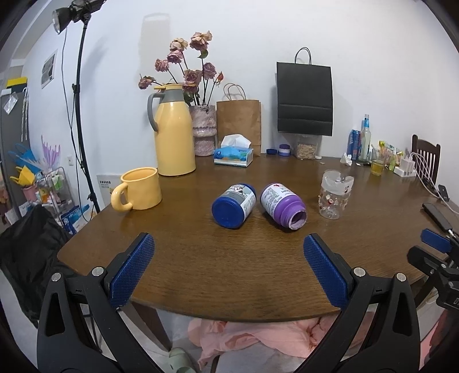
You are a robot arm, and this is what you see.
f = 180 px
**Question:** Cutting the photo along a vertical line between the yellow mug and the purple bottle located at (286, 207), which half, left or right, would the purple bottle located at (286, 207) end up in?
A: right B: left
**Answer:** A: right

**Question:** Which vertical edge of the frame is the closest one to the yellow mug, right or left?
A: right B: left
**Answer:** B: left

